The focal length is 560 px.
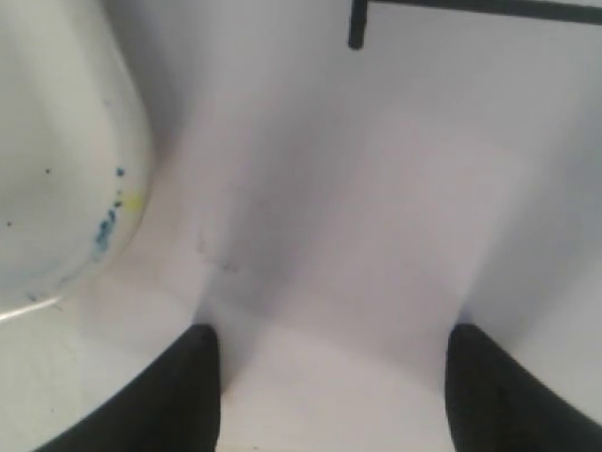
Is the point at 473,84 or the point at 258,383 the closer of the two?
the point at 473,84

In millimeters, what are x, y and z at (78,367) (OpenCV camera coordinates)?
(-49, 31, 129)

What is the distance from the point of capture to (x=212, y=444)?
0.371ft

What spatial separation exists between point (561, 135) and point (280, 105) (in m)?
0.05

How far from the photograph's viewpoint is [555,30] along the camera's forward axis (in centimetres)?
10.0

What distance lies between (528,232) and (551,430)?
0.05 m

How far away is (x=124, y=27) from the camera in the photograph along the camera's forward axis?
105 millimetres

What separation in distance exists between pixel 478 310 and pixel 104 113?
0.08 m

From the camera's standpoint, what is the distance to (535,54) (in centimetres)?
10.2

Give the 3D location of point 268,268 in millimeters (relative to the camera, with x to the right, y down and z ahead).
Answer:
(-7, 9, 118)

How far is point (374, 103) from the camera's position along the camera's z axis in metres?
0.11

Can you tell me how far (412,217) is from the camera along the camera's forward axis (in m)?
0.11

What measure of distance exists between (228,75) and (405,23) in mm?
34

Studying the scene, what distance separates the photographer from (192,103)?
4.28 inches

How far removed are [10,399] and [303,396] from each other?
6.6cm

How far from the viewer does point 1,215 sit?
116 millimetres

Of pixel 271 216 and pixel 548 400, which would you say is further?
pixel 271 216

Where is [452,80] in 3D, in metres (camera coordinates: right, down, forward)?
(0.028, -0.027, 0.104)

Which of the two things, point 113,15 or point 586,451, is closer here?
point 586,451

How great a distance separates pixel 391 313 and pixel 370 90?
4.7 cm

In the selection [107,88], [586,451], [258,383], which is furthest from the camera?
[258,383]

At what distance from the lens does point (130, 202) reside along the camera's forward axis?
0.336 feet

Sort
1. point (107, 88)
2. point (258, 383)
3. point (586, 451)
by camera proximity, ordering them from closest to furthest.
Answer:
1. point (586, 451)
2. point (107, 88)
3. point (258, 383)
